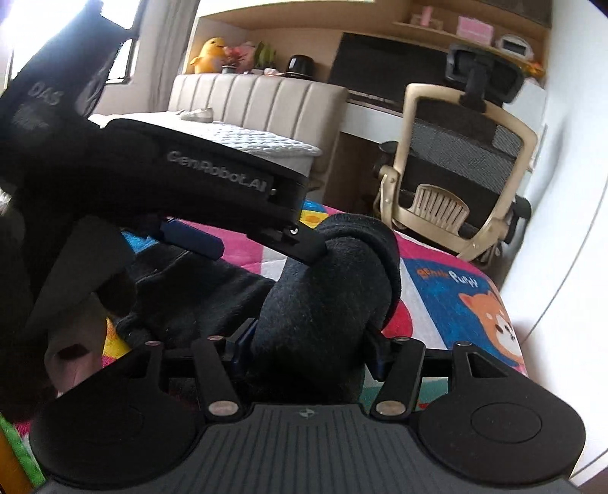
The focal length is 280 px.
Input: distance camera point (353, 117)
Use feet. Number only.
Output: 3.9
Input: How far off is point (260, 115) from whoever took this picture? Use feet. Number only.
Output: 4.4
Input: Camera distance of point (352, 151)? Use feet. Number only.
Output: 4.6
Input: What distance is point (164, 122) from the camera at? Use feet. Number only.
Output: 4.0
Input: Point (385, 91) nearer to the lens than point (146, 366)?
Output: no
Input: In three-dimensional space, how far apart are point (352, 151) and point (330, 190)? Use feet. Number only.
Output: 0.8
Input: please estimate depth for point (330, 190)
Use feet. Number only.
Output: 4.8
